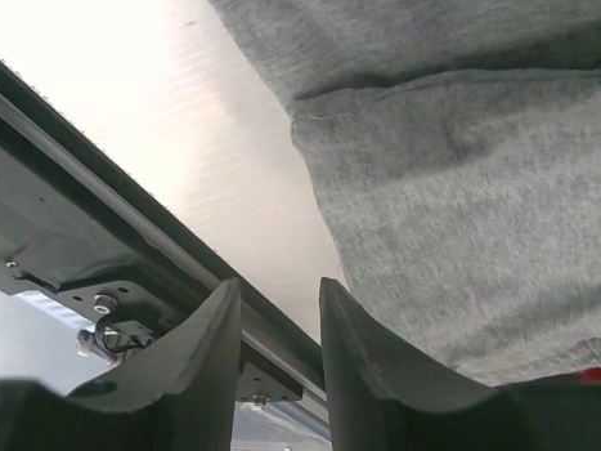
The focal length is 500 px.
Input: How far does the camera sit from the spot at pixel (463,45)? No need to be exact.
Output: about 13 cm
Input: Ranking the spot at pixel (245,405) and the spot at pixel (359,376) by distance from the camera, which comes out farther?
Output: the spot at pixel (245,405)
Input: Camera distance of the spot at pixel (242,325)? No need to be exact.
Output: about 33 cm
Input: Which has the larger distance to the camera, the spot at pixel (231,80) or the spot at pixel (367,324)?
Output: the spot at pixel (231,80)
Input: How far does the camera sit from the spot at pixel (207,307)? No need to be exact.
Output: about 12 cm
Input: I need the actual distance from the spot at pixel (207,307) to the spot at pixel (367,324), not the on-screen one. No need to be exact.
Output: about 4 cm
